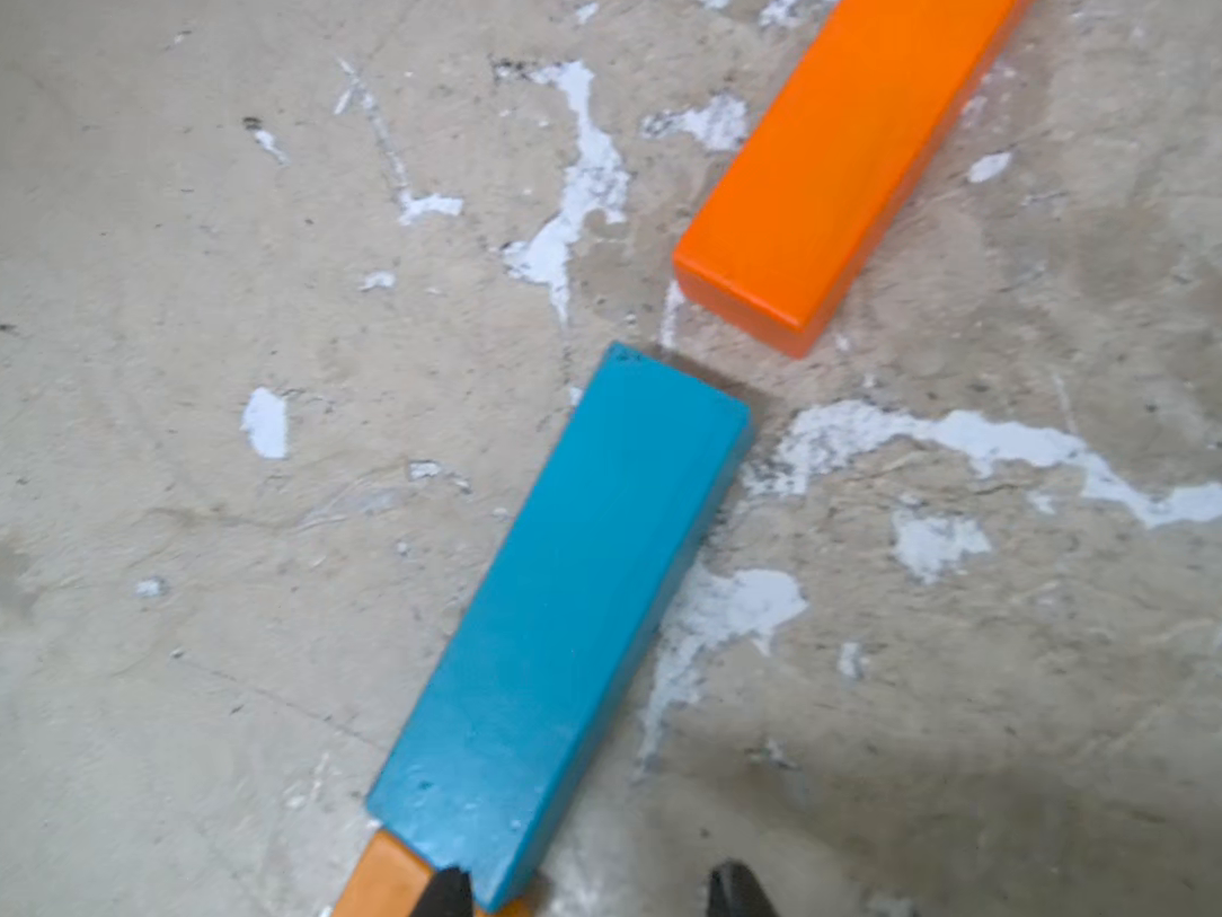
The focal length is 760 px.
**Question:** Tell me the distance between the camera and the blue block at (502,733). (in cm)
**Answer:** Somewhere near 12.9 centimetres.

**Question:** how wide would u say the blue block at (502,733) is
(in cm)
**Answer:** I'd put it at 3.0 centimetres.

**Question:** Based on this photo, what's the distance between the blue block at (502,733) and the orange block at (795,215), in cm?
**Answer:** Estimated: 10.0 centimetres.

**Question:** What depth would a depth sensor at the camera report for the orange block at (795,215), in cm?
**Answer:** It's about 13.9 centimetres away.

